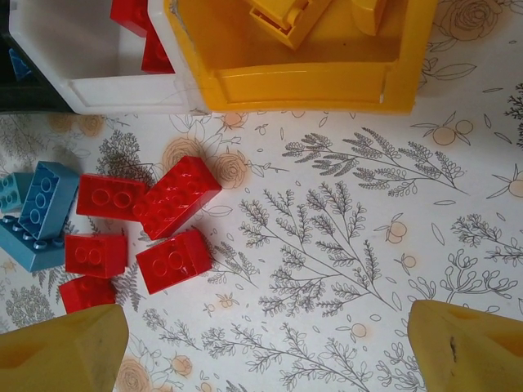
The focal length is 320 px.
The side-to-side move that centers the gripper on the blue lego at x=53, y=187 is 0.18m to the left.
The axial distance from the jaws to the blue lego at x=53, y=187 is 0.18m.
